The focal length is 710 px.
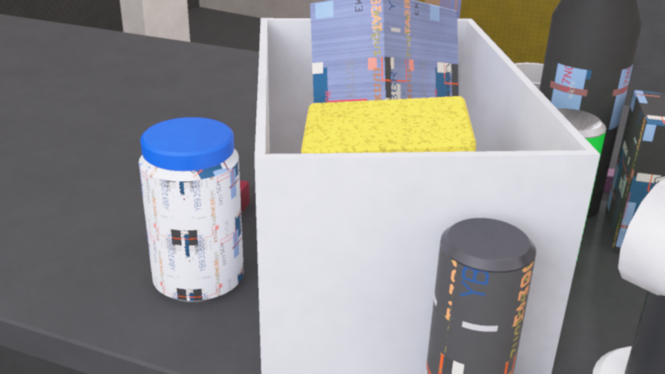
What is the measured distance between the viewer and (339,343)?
465 mm

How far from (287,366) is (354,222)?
4.61 inches

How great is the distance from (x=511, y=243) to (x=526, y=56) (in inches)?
86.10

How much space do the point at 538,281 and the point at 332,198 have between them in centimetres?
14.8

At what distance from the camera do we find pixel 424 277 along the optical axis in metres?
0.445

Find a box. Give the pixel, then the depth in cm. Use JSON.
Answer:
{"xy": [383, 50], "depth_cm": 50.4}

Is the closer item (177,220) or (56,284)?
(177,220)

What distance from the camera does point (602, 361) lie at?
1.496ft

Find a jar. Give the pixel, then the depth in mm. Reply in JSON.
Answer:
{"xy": [192, 208], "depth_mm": 510}

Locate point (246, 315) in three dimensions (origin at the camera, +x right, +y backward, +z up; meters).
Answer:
(-0.066, -0.544, -0.098)

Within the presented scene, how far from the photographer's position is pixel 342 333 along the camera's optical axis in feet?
1.513

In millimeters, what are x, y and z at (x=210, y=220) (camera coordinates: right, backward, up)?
(-90, -520, -24)

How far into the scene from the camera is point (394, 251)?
43.4 centimetres

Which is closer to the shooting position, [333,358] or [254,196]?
[333,358]

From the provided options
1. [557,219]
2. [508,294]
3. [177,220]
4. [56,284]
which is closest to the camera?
[508,294]

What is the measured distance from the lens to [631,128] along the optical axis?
627mm

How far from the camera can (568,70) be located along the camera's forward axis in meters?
0.620

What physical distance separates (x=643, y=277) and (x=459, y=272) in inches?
4.04

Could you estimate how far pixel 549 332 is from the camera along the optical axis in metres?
0.474
